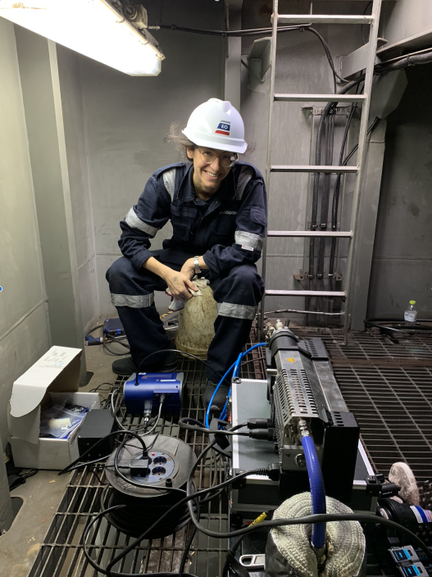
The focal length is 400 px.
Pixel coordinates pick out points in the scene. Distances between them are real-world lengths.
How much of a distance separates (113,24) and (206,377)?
162 cm

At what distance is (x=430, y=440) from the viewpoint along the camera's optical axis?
1695 mm

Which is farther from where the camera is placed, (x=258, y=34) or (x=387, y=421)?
(x=258, y=34)

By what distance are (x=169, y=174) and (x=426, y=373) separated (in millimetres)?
1761

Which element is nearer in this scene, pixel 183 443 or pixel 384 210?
pixel 183 443

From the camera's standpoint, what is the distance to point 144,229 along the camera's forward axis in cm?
207

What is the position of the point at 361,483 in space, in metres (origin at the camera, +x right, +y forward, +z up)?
(0.37, 1.01, -0.49)

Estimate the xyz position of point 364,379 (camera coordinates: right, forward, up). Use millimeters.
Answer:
(795, 2131, -489)

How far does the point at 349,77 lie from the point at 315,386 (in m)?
2.34

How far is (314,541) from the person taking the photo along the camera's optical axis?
72 cm

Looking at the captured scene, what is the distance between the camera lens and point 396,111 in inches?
105

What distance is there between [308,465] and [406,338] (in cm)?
218

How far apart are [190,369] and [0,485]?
1.06 metres

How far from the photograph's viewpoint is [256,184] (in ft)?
6.66

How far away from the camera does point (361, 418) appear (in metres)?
1.83

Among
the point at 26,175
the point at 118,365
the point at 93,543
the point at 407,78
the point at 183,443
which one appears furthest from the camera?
the point at 407,78

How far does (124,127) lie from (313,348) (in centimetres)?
219

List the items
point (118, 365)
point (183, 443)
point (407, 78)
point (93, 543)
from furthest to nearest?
1. point (407, 78)
2. point (118, 365)
3. point (183, 443)
4. point (93, 543)

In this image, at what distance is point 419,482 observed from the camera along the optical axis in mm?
1464

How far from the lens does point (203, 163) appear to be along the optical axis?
1886mm

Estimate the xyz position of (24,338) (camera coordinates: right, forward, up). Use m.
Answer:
(-0.86, 1.79, -0.23)

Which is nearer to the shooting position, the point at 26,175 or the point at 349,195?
the point at 26,175

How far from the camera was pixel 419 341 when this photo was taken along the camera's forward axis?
2.59 meters
